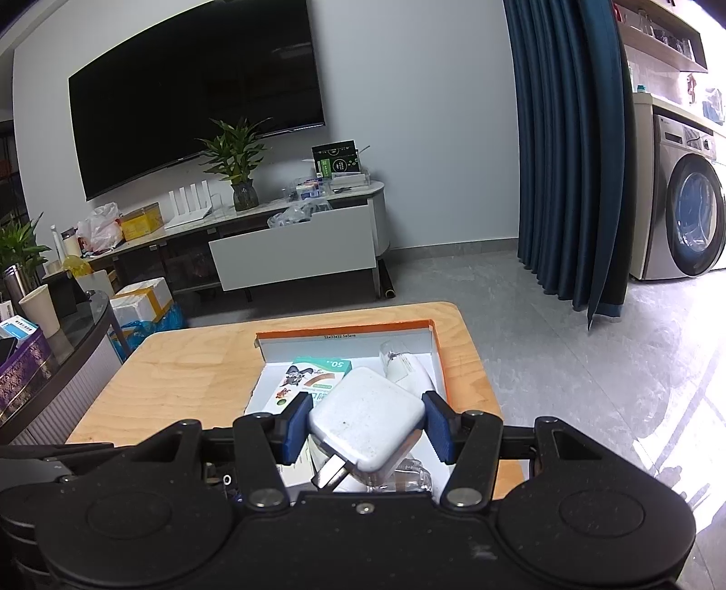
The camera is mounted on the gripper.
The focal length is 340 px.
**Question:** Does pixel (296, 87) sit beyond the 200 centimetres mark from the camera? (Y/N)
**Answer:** N

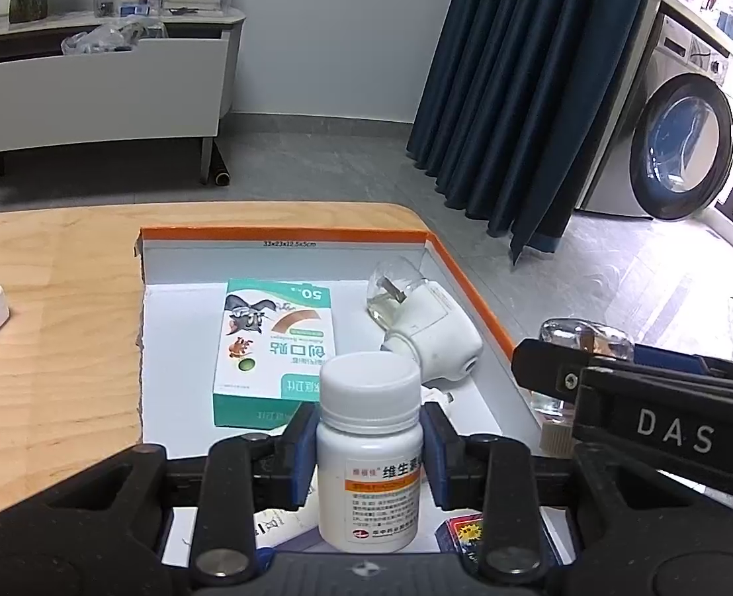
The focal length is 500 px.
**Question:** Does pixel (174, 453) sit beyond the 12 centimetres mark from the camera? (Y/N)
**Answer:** Y

